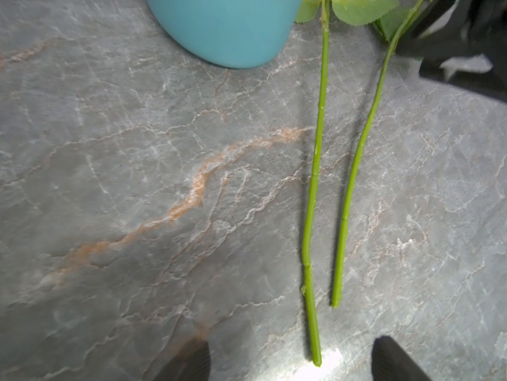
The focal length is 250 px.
### Left or right of the claw is the vase @ (229,25)?
A. right B. left
B. left

### If the end effector travels 20 centimetres straight along where it's pointed, does it stop short of the vase @ (229,25)?
A. No B. Yes
A. No

### Looking at this wrist-camera photo, should the end effector go up or down to be pointed right at the vase @ (229,25)?
A. up B. down
A. up

